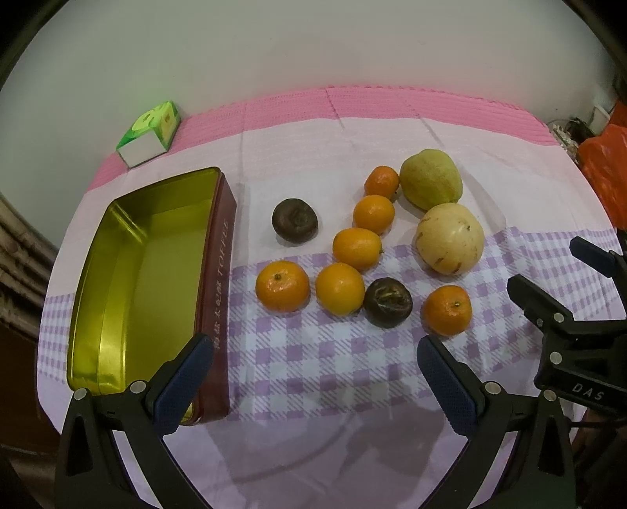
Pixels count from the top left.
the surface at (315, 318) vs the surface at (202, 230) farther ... The surface at (202, 230).
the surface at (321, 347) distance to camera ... 7.1 inches.
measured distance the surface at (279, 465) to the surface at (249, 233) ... 8.4 inches.
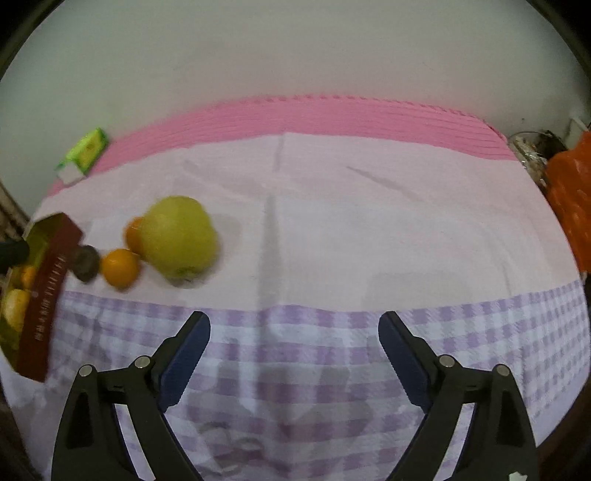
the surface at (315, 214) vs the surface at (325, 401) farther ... The surface at (315, 214).
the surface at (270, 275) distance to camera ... 6.8 inches.
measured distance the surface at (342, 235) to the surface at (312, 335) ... 3.6 inches.
